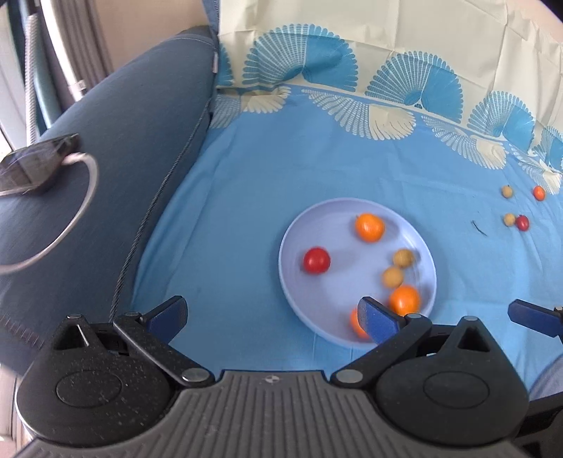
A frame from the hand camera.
Query: please estimate depth for the spot at (374, 292)
Result: 282 millimetres
Query: please estimate depth for the spot at (421, 324)
Result: 83 millimetres
Query: please estimate depth for the spot at (201, 302)
Result: 276 millimetres
Query: please estimate depth for the spot at (112, 71)
Result: 654 millimetres
Query: please estimate depth for the spot at (477, 265)
Result: 300 millimetres
